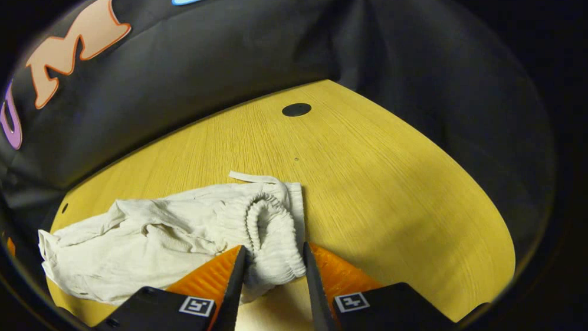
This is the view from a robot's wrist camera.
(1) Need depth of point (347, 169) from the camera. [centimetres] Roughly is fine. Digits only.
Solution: 20
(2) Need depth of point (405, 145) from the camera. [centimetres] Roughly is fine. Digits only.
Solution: 22
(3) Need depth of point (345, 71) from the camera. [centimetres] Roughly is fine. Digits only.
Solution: 46
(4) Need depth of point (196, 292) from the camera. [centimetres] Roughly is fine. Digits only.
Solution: 6
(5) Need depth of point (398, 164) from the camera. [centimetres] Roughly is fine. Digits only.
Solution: 19
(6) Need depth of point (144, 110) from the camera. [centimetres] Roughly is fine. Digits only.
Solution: 34
